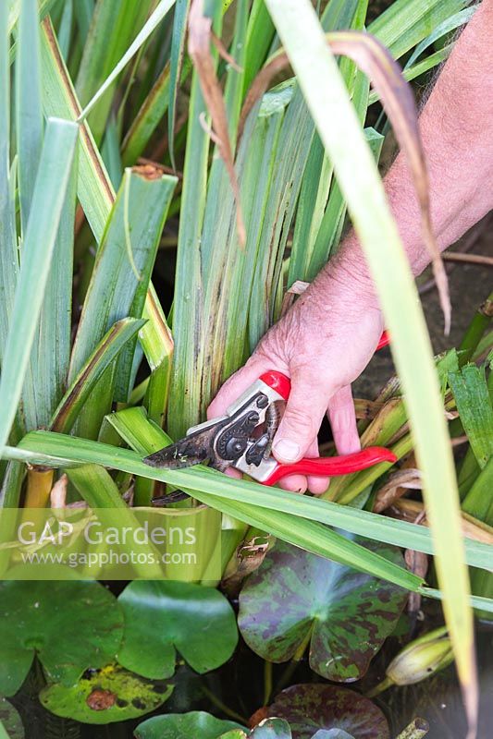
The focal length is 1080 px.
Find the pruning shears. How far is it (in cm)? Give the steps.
Location: (258, 438)
Edge pixels: (143, 460), (388, 449)
Apparent span = sqrt((388 - 143)**2 + (460 - 449)**2) = 245 px
Real span ~ 18.8 cm
Distance from the camera = focal length * real span / apparent span = 1080 * 18.8 / 245 = 82.9 cm
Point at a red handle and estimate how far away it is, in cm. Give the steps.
Location: (333, 464)
Edge pixels: (263, 481), (394, 454)
Apparent span = sqrt((394 - 263)**2 + (481 - 454)**2) = 134 px
Real span ~ 10.8 cm
Distance from the camera = focal length * real span / apparent span = 1080 * 10.8 / 134 = 87.0 cm
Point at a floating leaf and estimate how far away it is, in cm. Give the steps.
Location: (319, 611)
Edge pixels: (240, 602), (397, 619)
Apparent span = sqrt((397 - 240)**2 + (619 - 602)**2) = 158 px
Real span ~ 13.7 cm
Distance from the camera = focal length * real span / apparent span = 1080 * 13.7 / 158 = 93.6 cm
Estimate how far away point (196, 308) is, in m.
0.811
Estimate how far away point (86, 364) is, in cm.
80.3
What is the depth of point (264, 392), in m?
0.829
